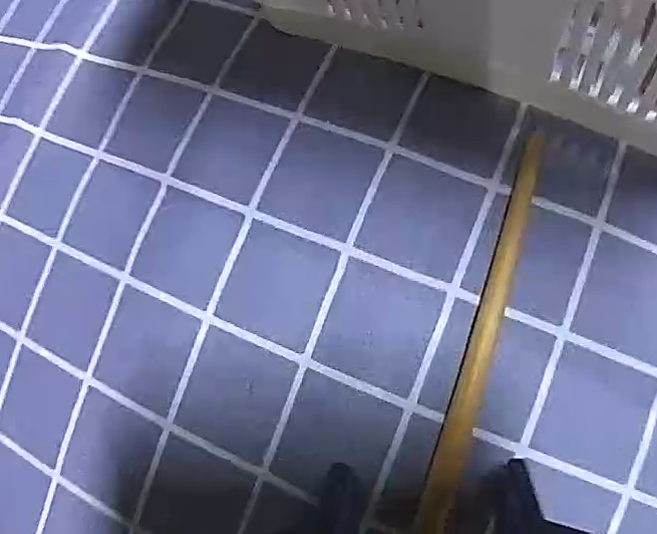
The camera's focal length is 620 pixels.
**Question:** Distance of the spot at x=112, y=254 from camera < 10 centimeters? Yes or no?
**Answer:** No.

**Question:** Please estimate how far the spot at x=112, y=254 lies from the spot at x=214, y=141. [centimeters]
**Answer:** About 4.0 centimeters.

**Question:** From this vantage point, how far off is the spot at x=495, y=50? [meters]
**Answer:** About 0.127 meters.

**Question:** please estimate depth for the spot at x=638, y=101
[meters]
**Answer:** About 0.117 meters.

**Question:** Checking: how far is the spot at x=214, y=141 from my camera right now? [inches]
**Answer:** About 6.3 inches.

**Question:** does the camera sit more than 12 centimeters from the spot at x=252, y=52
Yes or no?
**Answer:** Yes.

